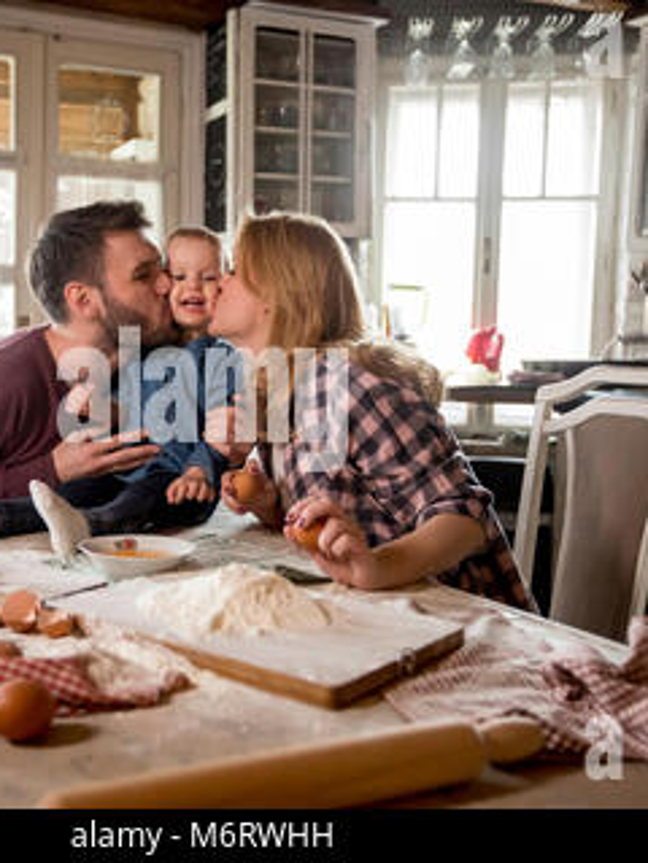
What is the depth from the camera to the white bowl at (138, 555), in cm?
119.9
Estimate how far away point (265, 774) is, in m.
0.587
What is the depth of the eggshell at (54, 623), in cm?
95.8
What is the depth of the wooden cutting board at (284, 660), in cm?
85.1
